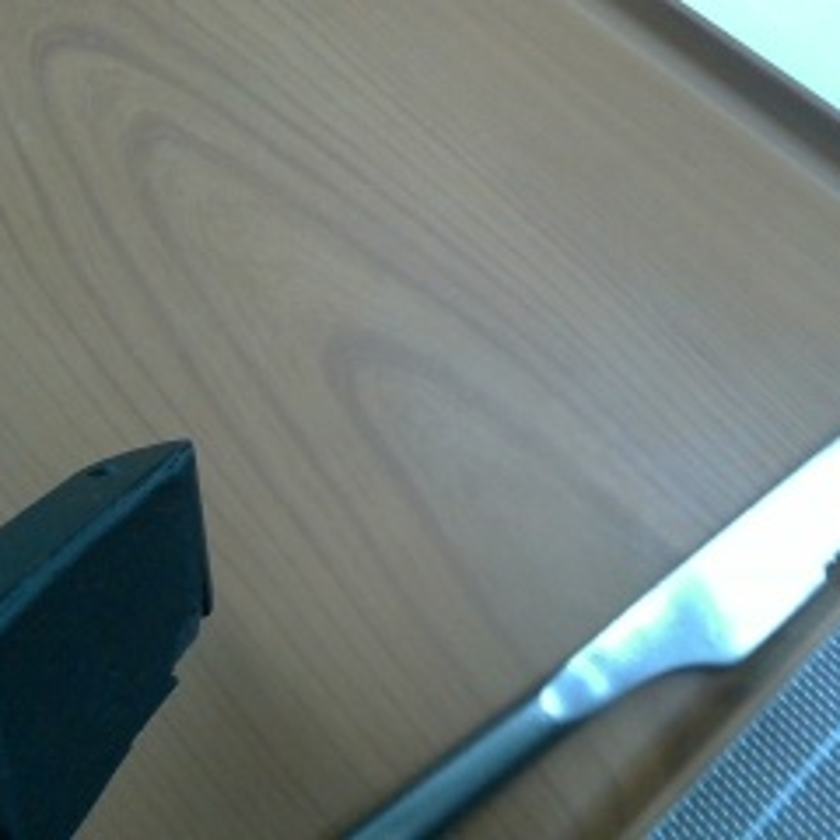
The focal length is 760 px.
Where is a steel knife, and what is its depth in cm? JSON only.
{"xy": [747, 593], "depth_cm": 15.2}
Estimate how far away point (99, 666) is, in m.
0.069
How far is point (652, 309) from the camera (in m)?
0.178
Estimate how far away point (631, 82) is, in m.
0.201
